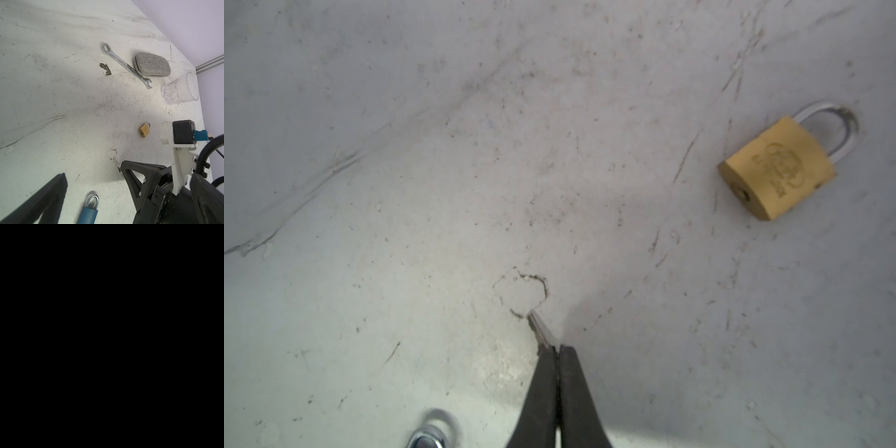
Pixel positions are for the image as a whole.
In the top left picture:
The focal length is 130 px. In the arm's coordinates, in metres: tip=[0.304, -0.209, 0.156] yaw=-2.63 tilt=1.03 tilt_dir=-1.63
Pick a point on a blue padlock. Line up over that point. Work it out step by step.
Blue padlock: at (89, 209)
Where the gripper would land: (66, 171)
Error right in the image ≈ 0.038 m
Error up in the image ≈ -0.051 m
Image right, in the arm's axes = (cos(yaw), sin(yaw)) = (cos(-2.63), sin(-2.63)) = (-0.872, -0.490)
Image up, in the arm's axes = (-sin(yaw), cos(yaw)) = (0.490, -0.872)
Move = error right × image right + error up × image up = 0.038 × (-0.872, -0.490) + (-0.051) × (0.490, -0.872) = (-0.058, 0.026) m
Target = tip + move = (0.304, -0.209) + (-0.058, 0.026) = (0.246, -0.183) m
Distance to move = √((-0.058)² + 0.026²) = 0.064 m
Lined up before the move (within 0.02 m)? 0.064 ≥ 0.02, so no
